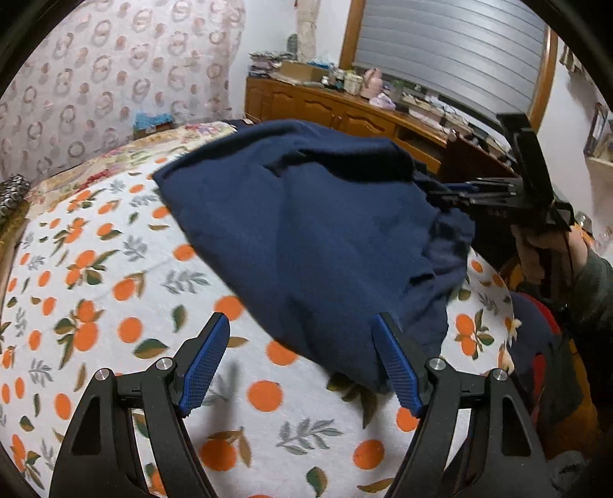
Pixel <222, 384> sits 11.5 centimetres from the camera.
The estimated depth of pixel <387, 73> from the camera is 116.3 centimetres.
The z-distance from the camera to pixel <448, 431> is 4.1 centimetres.
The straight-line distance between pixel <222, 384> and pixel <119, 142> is 190.7 centimetres.
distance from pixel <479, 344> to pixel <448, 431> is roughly 16.7 centimetres
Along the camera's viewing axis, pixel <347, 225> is 18.0 centimetres out.
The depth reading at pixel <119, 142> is 120.0 centimetres.
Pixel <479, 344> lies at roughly 15.4 centimetres from the camera.
